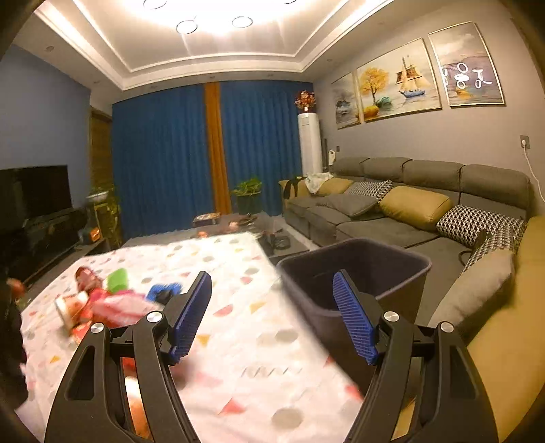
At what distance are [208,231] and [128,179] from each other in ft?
7.693

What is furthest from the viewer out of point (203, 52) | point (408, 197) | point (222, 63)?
point (222, 63)

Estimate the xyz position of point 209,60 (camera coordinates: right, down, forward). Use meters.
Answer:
(-0.942, -2.452, 2.397)

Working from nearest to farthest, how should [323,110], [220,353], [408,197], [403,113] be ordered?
[220,353], [408,197], [403,113], [323,110]

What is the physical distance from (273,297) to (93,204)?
8.209ft

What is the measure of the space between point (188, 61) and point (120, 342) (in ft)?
11.465

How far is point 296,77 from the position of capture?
3.086 m

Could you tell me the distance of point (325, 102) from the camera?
3.106 metres

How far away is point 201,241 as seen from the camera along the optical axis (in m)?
0.731

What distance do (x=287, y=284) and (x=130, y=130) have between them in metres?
3.713

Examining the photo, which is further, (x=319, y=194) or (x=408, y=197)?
(x=319, y=194)

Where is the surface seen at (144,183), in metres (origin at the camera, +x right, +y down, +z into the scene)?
(-2.057, -0.633, 2.944)

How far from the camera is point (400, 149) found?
188.7cm

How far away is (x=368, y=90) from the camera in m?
2.076

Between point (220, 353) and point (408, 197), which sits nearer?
point (220, 353)

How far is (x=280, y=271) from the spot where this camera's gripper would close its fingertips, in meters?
0.264

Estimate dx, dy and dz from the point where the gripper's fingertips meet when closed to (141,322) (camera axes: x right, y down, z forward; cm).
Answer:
(-5.2, 0.3, -6.4)

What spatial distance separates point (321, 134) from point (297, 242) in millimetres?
2854

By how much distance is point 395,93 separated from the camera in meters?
1.682

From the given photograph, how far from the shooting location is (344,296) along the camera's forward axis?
9.8 cm

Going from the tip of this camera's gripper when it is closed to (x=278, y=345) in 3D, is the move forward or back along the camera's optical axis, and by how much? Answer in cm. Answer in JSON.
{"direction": "forward", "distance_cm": 13.7}

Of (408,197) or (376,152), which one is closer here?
(408,197)

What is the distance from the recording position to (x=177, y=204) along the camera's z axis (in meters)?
3.166

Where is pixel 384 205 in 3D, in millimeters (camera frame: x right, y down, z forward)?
(998, -151, 1668)

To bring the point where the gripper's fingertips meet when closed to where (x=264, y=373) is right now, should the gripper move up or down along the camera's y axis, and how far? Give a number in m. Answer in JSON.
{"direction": "down", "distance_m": 0.156}

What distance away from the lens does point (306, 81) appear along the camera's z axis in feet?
10.797

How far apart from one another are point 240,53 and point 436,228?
10.753 feet
